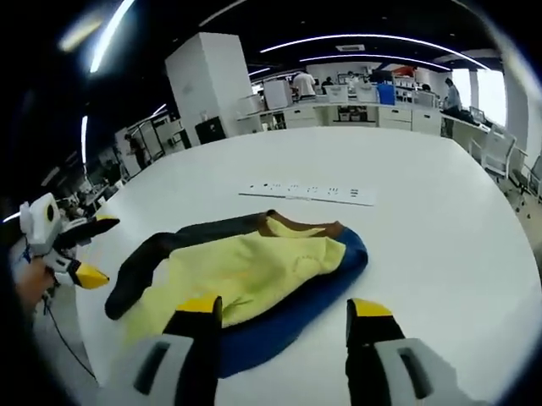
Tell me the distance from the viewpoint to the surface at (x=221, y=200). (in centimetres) About 41.4 cm.
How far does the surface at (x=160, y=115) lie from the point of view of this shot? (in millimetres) About 4207 mm.
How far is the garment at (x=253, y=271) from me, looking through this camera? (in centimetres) About 19.8 cm.
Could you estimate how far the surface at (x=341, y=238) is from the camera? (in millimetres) About 235 mm.
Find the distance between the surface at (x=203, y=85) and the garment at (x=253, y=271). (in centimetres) About 288.3 cm.
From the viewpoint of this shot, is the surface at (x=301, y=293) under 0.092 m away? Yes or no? No.
